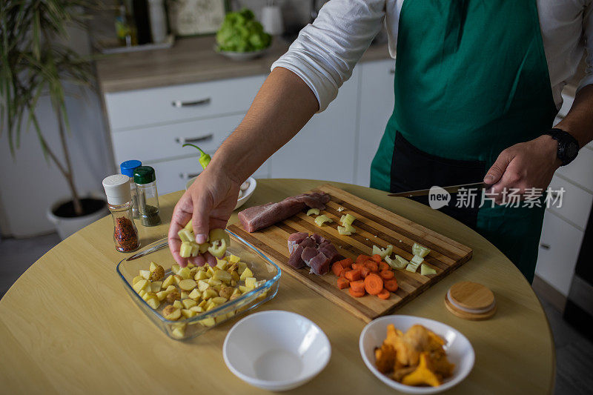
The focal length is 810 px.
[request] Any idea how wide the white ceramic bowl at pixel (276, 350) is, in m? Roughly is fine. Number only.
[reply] 0.17
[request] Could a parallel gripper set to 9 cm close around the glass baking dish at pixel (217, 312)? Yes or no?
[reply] no
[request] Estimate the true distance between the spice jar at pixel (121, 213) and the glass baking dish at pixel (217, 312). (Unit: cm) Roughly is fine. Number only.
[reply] 32
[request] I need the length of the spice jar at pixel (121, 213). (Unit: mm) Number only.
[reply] 144
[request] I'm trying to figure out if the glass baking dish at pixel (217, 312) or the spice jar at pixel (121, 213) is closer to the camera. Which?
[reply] glass baking dish
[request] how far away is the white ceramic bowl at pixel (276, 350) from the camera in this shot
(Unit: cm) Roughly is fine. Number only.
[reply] 129
